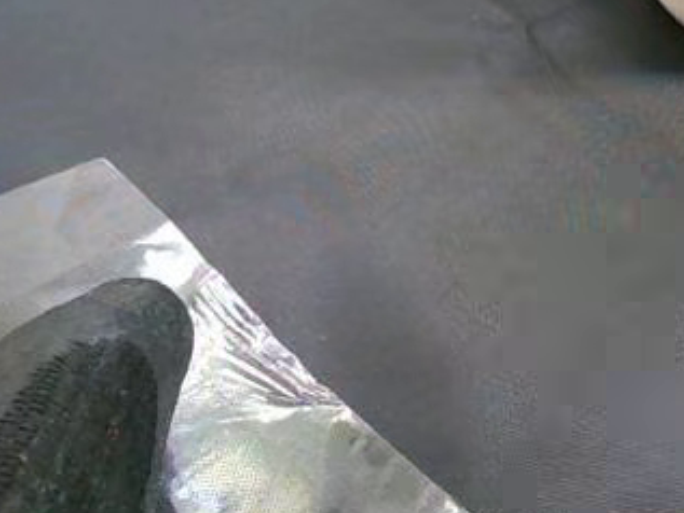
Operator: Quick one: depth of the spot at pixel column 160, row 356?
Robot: 9.2 cm.
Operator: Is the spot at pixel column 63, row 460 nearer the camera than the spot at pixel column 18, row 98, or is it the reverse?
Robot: The spot at pixel column 63, row 460.
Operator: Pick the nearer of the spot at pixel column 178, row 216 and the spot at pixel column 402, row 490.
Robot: The spot at pixel column 402, row 490.
